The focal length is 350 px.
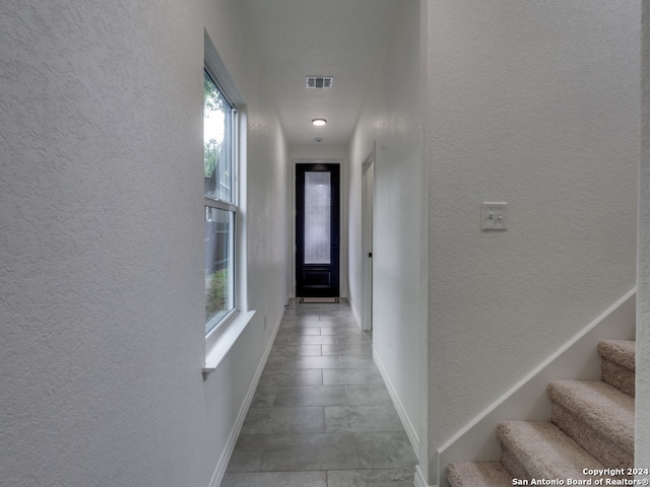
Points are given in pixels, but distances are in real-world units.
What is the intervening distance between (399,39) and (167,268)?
2.05 metres

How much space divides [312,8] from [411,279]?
6.02ft

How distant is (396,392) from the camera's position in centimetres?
228

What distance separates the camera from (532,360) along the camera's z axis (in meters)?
1.53

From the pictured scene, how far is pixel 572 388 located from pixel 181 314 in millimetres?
1586

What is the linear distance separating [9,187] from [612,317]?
2.04 m

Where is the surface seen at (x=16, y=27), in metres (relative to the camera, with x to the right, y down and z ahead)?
(-0.47, -0.33, 0.53)

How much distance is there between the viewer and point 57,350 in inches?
23.9

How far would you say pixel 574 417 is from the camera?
138cm

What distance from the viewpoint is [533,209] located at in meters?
1.52

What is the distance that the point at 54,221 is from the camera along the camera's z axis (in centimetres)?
60

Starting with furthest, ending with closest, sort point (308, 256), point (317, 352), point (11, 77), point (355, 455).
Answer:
point (308, 256) → point (317, 352) → point (355, 455) → point (11, 77)

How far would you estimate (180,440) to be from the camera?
3.76 ft

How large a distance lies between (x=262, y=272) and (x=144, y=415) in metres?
2.12

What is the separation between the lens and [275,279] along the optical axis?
13.0ft

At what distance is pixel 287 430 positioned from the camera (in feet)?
6.61

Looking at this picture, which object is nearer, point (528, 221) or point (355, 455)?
point (528, 221)

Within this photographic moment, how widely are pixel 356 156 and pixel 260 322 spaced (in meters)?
2.63

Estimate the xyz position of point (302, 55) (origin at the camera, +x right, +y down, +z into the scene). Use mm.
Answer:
(-186, -1533, 2812)

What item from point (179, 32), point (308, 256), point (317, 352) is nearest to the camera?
point (179, 32)

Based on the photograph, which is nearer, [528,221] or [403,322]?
[528,221]

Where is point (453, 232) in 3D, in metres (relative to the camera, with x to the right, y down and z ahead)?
(0.56, -0.05, 1.50)

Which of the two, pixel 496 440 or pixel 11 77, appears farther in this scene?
pixel 496 440
